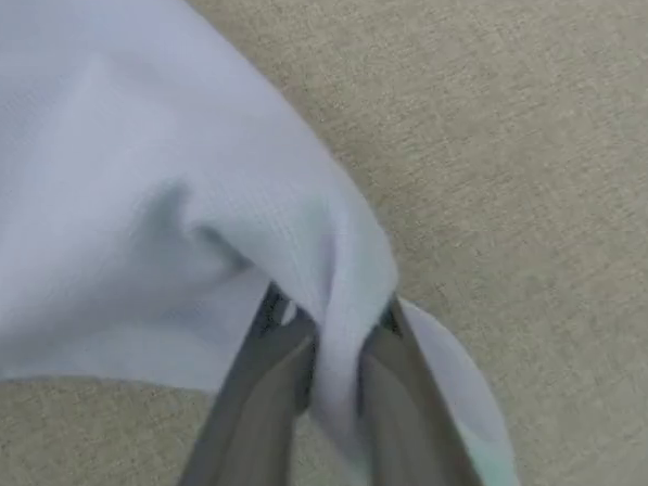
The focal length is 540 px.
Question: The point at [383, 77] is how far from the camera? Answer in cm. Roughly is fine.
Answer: 18 centimetres

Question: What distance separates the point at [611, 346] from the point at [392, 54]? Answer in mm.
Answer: 117 millimetres

